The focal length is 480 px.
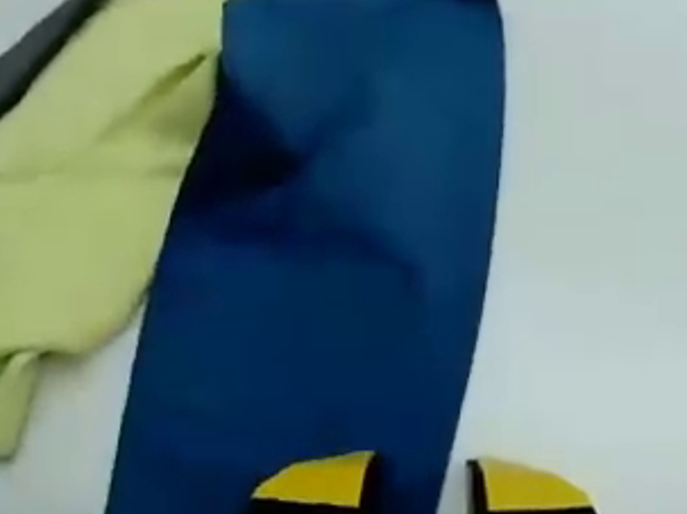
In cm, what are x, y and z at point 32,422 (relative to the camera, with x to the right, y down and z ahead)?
(-11.1, 5.8, 13.6)

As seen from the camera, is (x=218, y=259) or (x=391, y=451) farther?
(x=218, y=259)

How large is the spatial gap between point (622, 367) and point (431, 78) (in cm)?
13.2

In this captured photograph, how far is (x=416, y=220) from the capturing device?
0.151 metres

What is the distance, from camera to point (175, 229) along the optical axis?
165 millimetres

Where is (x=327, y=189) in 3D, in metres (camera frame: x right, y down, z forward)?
(-0.005, -0.022, 0.159)

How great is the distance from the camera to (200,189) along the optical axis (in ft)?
0.556

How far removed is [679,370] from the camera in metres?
0.116

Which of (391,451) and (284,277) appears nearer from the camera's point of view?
(391,451)

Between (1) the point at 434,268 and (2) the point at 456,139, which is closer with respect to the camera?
(1) the point at 434,268

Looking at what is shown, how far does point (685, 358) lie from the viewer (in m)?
0.117

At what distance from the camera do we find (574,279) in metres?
0.138

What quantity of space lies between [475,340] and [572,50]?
6.31 inches

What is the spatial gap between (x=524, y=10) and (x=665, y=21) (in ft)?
0.297

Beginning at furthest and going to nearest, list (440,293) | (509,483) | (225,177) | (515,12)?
(515,12) → (225,177) → (440,293) → (509,483)

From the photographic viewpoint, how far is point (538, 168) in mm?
163

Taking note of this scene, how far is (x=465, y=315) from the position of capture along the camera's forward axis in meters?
0.137

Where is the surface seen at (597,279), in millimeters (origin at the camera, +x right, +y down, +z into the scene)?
(79, 8, 136)

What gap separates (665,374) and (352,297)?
98 millimetres

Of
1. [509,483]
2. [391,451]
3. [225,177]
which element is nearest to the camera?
[509,483]

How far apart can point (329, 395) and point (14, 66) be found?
323mm

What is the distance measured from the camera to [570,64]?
0.194m

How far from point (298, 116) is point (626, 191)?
0.124m
